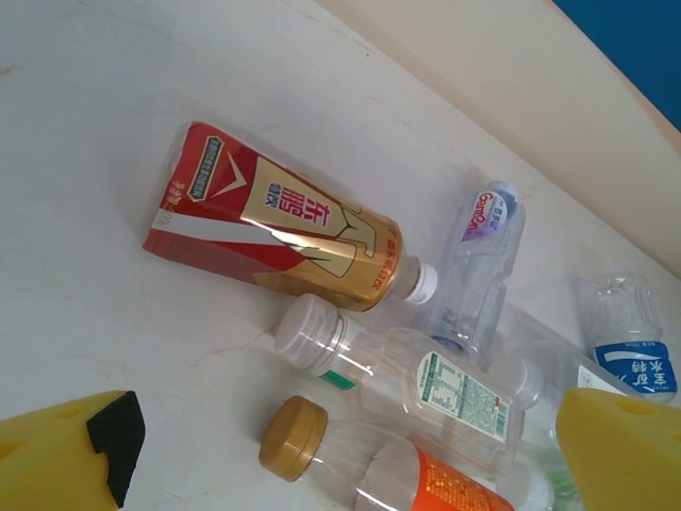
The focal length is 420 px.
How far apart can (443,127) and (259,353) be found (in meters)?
0.300

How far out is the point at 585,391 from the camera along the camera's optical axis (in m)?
0.085

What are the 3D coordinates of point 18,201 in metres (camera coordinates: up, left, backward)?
(0.027, 0.163, -0.210)

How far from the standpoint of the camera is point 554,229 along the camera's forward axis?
478mm

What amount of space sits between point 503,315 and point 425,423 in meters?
0.184

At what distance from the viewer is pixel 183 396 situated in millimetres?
221

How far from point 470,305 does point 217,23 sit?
281 mm

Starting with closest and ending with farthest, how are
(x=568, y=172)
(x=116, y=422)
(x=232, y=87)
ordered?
1. (x=116, y=422)
2. (x=232, y=87)
3. (x=568, y=172)

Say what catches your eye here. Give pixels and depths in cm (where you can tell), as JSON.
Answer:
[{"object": "copper-red bottle", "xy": [278, 228], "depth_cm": 21.2}, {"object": "white-capped clear bottle", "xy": [404, 367]}]

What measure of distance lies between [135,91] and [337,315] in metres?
0.190

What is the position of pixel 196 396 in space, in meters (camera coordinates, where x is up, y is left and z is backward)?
(-0.076, 0.078, -0.224)

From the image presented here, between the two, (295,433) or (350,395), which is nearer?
(295,433)

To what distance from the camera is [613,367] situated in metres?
0.397

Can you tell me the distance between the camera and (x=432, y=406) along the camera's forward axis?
0.770 feet

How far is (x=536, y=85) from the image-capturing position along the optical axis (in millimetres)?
418

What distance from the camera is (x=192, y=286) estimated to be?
242 millimetres

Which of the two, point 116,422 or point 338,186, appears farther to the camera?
point 338,186

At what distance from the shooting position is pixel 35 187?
21.6 centimetres
